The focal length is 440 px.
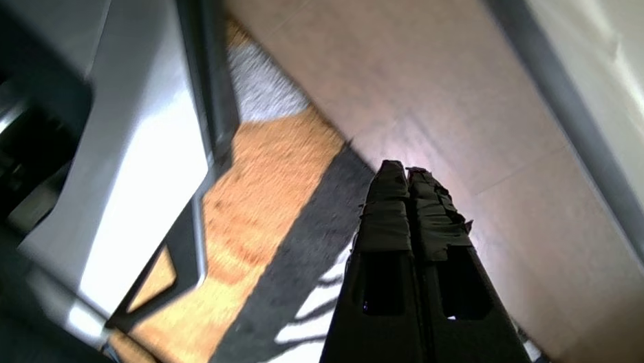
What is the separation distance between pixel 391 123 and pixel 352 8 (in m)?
0.14

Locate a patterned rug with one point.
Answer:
[279, 242]

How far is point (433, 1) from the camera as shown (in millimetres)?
467

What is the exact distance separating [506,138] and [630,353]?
47.9 cm

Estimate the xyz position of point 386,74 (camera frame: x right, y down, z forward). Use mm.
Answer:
(77, -126, 518)

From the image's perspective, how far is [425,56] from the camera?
0.50 meters

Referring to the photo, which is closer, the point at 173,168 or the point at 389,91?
the point at 173,168

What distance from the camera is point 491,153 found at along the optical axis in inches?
21.77

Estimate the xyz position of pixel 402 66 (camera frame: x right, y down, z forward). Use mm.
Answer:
(94, -134, 510)

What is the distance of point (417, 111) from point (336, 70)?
0.11 m

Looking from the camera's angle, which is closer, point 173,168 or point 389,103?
point 173,168

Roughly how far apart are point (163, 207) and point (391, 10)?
313 mm

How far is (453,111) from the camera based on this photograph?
53.1 cm

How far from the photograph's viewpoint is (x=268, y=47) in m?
0.52

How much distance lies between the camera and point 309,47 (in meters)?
0.51

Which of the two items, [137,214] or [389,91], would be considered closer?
[137,214]

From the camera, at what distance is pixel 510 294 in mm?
659

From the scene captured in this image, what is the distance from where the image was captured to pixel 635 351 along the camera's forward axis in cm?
68.0
